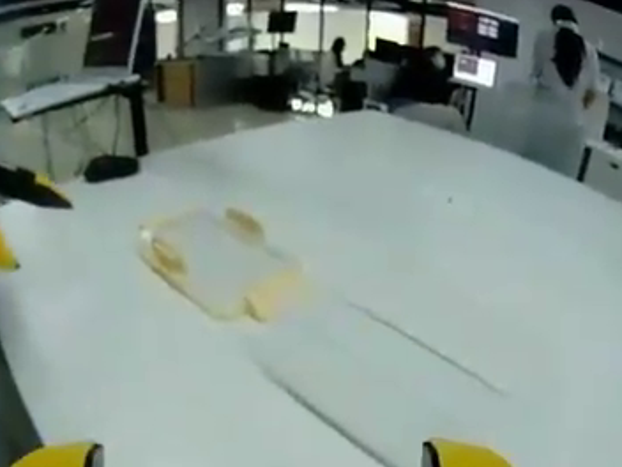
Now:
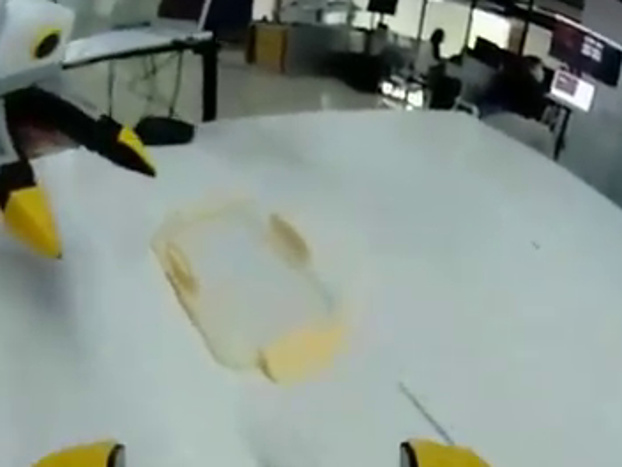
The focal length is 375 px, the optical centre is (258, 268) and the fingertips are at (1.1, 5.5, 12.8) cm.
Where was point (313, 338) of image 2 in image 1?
[284, 288]
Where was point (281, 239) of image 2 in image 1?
[237, 224]
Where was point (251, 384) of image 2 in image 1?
[244, 327]
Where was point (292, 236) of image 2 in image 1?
[246, 219]
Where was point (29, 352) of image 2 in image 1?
[49, 347]
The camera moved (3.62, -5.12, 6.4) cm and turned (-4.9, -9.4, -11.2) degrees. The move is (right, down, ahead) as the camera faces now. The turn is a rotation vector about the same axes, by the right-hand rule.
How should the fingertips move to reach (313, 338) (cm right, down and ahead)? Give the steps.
Same point in image 1: (284, 288)
Lens distortion: small
Corrected for the turn = (284, 288) rotated by (4.9, 9.4, 11.2) degrees = (345, 267)
Parallax in y = 267 - 338 = -71 px
Pixels from centre = 267 - 268 = -1 px
Depth = (focal length * move down - pixels from centre * move ahead) / parallax = (375 * (-5.12) - (-1) * 6.4) / (-71) = (-1920 - (-6.4)) / (-71) = -1913.6 / (-71) = 27.0 cm
Right of the camera = (x - centre x) * depth / focal length = (313 - 258) * 27.0 / 375 = 4.0 cm
Down from the camera = (y - centre y) * depth / focal length = (338 - 268) * 27.0 / 375 = 5.0 cm
From the fingertips = (right, down, depth) - fingertips = (4.0, 5.0, 27.0) - (1.1, 5.5, 12.8) = (2.9, -0.5, 14.2) cm
Would the fingertips close on that exact spot? no
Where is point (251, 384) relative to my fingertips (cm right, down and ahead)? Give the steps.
Same point in image 1: (244, 327)
Lens distortion: small
Corrected for the turn = (244, 327) rotated by (4.9, 9.4, 11.2) degrees = (297, 297)
Parallax in y = 297 - 384 = -87 px
Pixels from centre = 297 - 268 = 29 px
Depth = (focal length * move down - pixels from centre * move ahead) / parallax = (375 * (-5.12) - 29 * 6.4) / (-87) = (-1920 - 185.6) / (-87) = -2105.6 / (-87) = 24.2 cm
Right of the camera: about -0.5 cm
Down from the camera: about 7.8 cm
From the fingertips = (right, down, depth) - fingertips = (-0.5, 7.8, 24.2) - (1.1, 5.5, 12.8) = (-1.6, 2.3, 11.4) cm
Would the fingertips close on that exact spot? no
